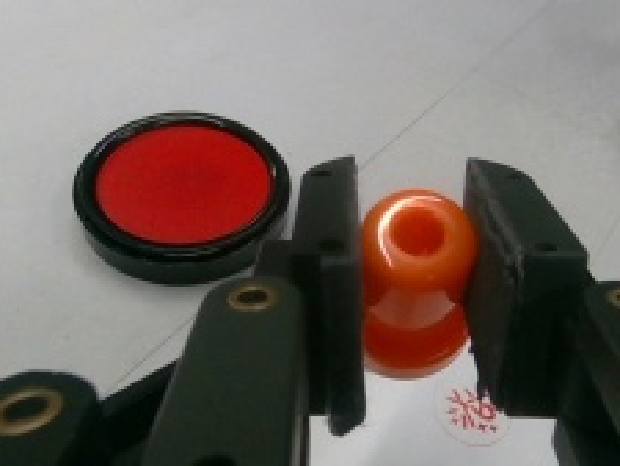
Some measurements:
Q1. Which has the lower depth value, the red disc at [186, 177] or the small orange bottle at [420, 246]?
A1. the small orange bottle

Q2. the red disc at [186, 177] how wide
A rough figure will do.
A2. about 55 mm

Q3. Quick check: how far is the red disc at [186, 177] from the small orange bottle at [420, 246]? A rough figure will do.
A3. about 122 mm

